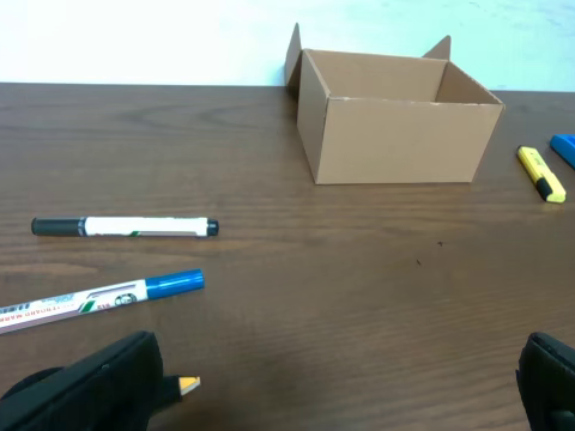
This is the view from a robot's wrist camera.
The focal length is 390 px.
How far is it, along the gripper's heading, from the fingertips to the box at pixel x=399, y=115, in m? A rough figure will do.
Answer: About 0.31 m
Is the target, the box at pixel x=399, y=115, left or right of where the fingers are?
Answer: Right
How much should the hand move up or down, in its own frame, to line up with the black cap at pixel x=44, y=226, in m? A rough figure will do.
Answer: Down 0.07 m
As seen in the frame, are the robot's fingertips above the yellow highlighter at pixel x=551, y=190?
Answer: No
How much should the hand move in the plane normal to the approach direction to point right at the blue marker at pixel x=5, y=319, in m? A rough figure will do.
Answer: Left 0.20 m, down 0.09 m
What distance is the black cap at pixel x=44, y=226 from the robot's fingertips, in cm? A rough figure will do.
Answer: About 31 cm
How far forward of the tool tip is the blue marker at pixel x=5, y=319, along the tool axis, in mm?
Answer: About 114 mm
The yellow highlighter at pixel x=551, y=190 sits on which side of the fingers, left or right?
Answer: Right
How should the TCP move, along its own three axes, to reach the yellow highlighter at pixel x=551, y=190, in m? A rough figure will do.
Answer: Right 0.25 m, down 0.10 m, forward 0.35 m
